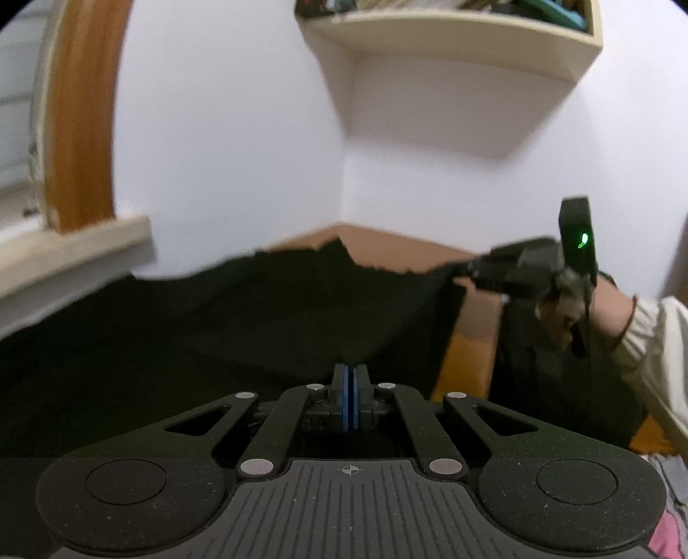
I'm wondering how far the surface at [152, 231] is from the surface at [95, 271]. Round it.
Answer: 10 cm
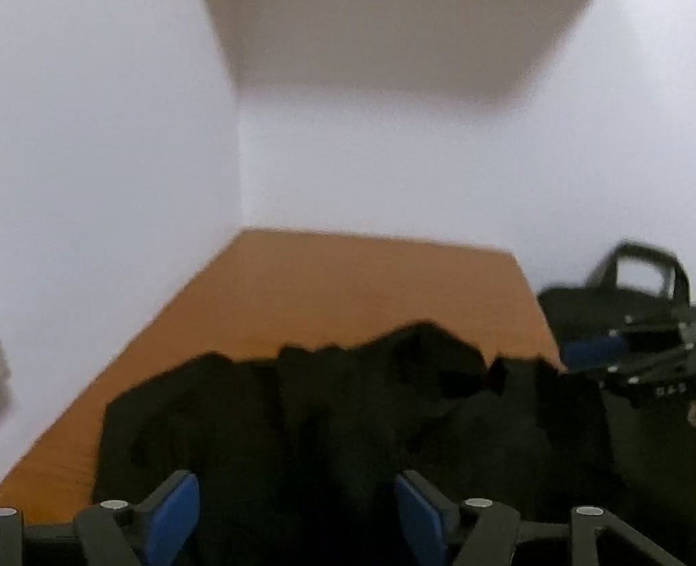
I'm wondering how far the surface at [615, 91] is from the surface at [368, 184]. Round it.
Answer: 40 cm
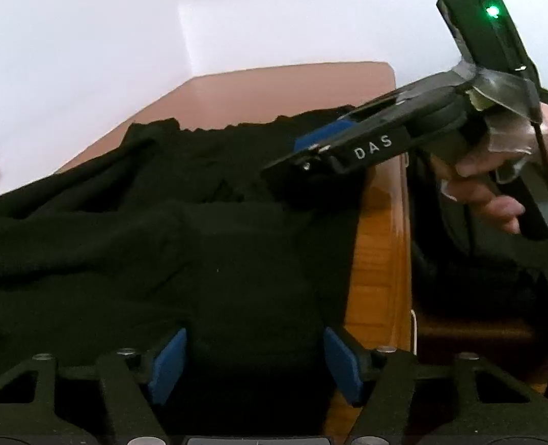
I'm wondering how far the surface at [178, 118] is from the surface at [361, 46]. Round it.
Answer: 41 cm
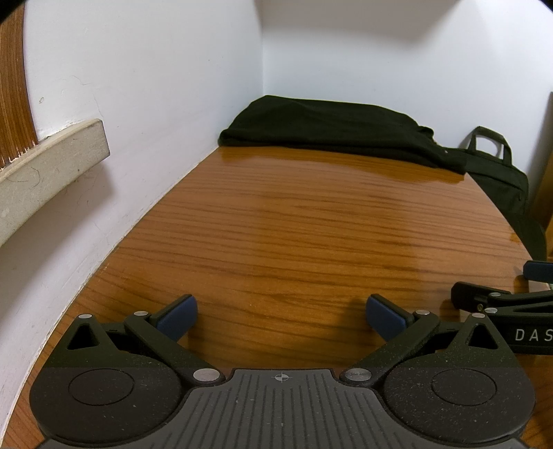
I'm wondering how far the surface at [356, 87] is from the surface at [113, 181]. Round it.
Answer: 64 cm
